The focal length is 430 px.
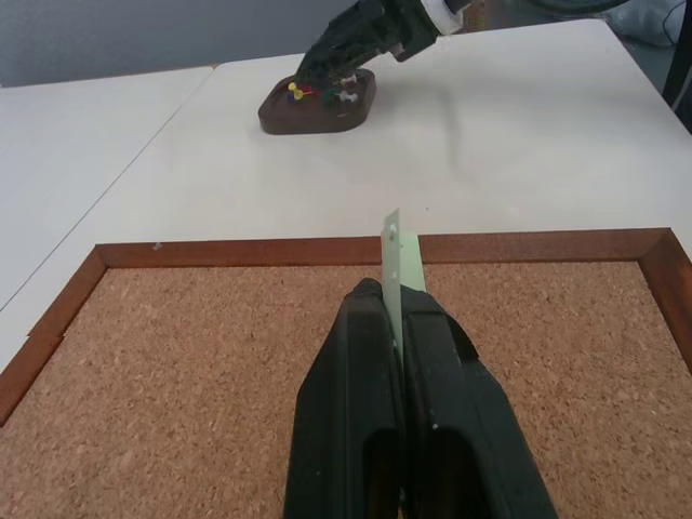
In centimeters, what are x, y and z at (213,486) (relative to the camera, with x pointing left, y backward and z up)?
(4.4, -14.2, -7.4)

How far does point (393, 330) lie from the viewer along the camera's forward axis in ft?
0.244

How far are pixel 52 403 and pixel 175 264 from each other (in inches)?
3.26

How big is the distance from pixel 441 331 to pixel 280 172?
9.70 inches

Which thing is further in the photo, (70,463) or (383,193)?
(383,193)

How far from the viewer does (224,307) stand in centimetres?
19.9

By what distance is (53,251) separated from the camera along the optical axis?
0.272 m

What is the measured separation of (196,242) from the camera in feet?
0.764

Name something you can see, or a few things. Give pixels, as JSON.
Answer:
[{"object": "green note", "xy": [403, 260]}]

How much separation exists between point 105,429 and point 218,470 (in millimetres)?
53

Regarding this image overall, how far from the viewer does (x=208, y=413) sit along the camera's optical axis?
0.161m

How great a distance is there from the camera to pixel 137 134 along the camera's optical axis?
386 mm

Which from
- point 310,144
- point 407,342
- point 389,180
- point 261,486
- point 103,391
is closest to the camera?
point 407,342

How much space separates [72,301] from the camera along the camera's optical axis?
0.217m

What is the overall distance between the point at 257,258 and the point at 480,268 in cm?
10.8

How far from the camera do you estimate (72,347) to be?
19.6 cm

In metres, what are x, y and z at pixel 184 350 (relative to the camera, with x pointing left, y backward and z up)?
(0.069, -0.184, -0.038)

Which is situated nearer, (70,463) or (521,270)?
(70,463)
